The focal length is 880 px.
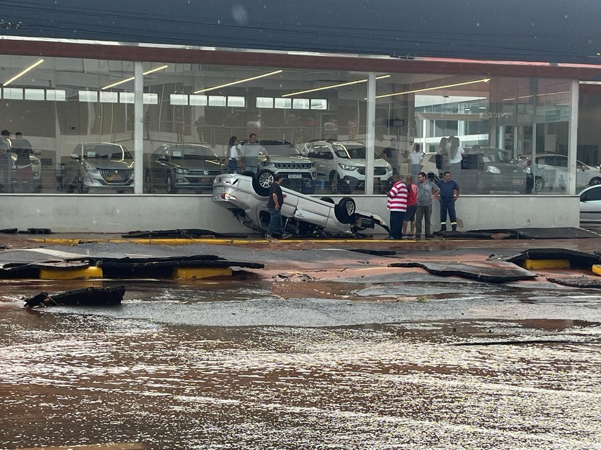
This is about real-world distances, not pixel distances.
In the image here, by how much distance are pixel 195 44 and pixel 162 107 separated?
32558mm

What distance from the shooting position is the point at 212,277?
13961 mm

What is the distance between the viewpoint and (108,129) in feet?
76.8

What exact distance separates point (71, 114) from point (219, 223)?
15.9 feet

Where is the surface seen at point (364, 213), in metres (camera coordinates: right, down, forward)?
(1.72, -0.30, 23.42)

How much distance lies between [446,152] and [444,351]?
60.5 feet

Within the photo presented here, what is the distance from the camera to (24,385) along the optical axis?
6578 mm

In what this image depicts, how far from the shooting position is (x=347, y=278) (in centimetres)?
1372

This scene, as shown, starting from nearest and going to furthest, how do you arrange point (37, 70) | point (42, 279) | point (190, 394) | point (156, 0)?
point (190, 394) → point (42, 279) → point (37, 70) → point (156, 0)

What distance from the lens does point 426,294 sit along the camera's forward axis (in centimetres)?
1209

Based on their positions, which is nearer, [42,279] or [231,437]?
[231,437]

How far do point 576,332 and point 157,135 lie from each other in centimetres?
1649

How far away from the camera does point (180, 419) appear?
5.76 m

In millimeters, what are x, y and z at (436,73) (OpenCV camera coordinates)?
(3979, -4444, 25625)

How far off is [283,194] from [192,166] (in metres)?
3.24

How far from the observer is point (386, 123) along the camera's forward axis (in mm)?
25688

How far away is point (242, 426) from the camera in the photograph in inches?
221

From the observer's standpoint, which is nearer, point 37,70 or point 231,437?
point 231,437

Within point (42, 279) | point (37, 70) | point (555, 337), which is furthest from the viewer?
point (37, 70)

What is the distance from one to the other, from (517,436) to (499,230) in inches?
764

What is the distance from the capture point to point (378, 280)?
1348 centimetres

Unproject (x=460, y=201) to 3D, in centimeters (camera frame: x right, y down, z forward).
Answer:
(469, -69, 2567)
